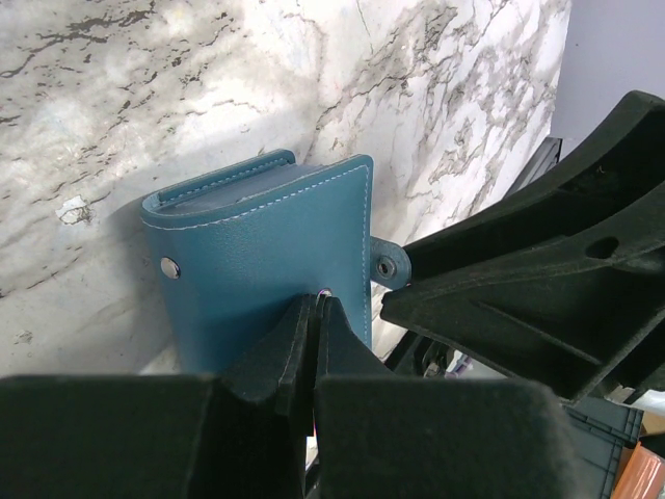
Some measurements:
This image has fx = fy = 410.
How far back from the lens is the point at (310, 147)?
It's 170 millimeters away.
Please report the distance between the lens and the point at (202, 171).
About 132 millimeters.
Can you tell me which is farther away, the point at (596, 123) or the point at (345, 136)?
The point at (596, 123) is the more distant one.
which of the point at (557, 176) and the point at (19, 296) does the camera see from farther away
The farther one is the point at (557, 176).
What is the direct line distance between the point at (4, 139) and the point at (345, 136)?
Roughly 128 millimeters.
